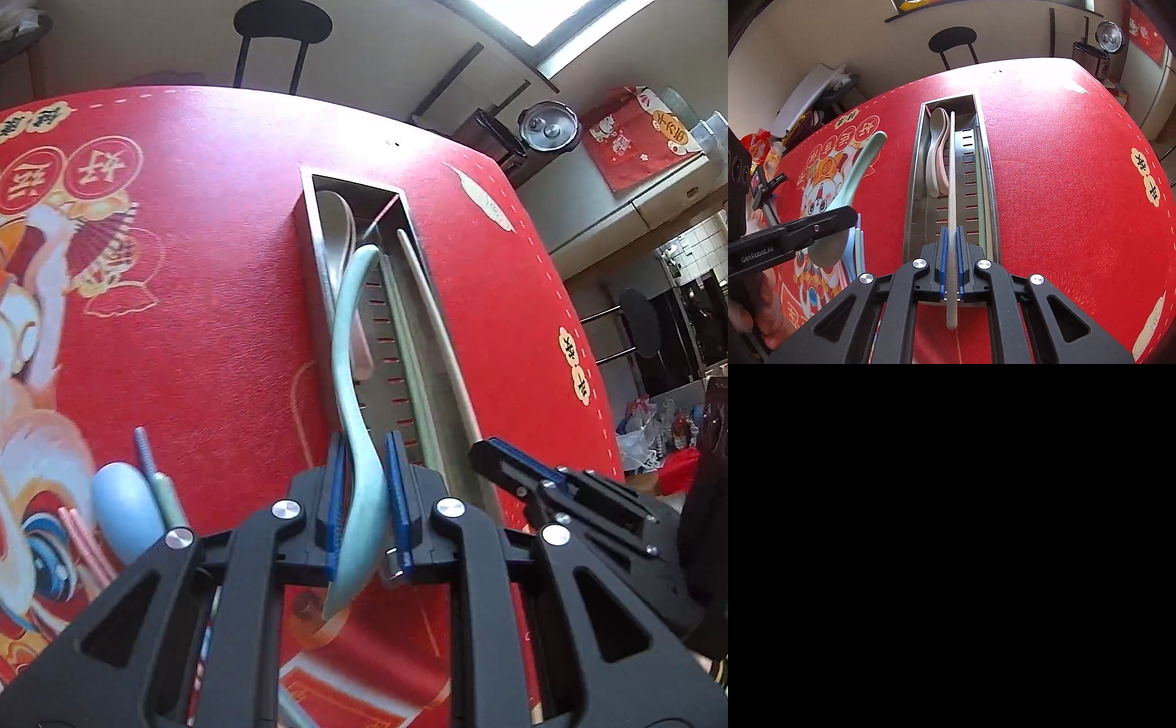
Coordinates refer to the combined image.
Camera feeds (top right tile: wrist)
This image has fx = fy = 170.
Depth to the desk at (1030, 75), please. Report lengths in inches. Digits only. 12.0
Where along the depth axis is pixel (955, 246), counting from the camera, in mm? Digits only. 115
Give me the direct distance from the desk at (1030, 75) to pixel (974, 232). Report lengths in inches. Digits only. 14.3
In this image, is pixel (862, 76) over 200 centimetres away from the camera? no
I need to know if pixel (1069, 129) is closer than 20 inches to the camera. yes
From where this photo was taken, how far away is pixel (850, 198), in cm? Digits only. 14.3
